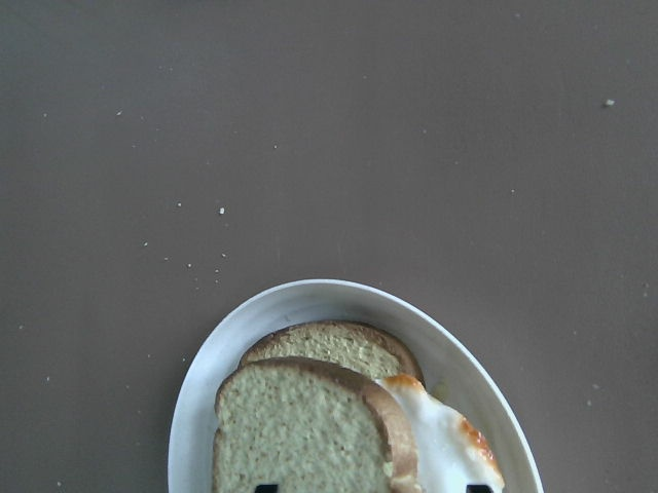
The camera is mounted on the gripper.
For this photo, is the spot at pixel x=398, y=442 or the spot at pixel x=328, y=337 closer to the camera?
The spot at pixel x=398, y=442.

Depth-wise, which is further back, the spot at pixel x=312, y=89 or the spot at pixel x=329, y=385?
The spot at pixel x=312, y=89.

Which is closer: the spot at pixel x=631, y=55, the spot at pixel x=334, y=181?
The spot at pixel x=631, y=55.

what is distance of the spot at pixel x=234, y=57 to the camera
31.8 cm.

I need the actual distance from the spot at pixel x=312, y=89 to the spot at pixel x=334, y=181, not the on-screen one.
6.0 cm.

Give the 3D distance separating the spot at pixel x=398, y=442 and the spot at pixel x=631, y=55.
18.7 cm.

